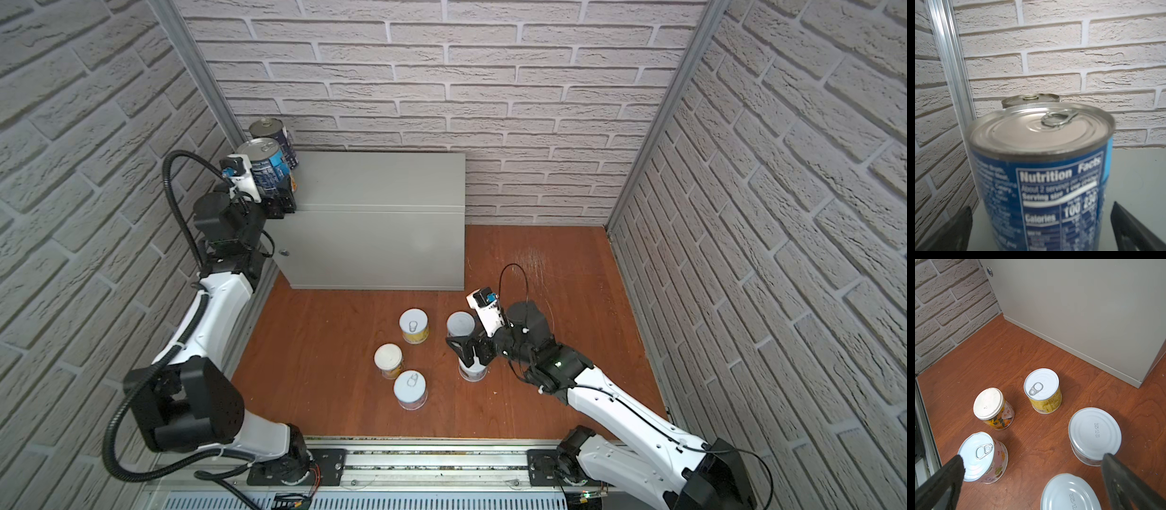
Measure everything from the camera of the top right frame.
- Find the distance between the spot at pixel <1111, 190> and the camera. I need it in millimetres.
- approximately 179 millimetres
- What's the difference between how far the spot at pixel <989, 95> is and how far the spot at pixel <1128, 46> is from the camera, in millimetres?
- approximately 65 millimetres
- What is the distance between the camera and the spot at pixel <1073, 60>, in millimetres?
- approximately 332 millimetres
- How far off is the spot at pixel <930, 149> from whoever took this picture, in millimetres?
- approximately 281 millimetres
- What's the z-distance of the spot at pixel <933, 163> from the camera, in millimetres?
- approximately 286 millimetres
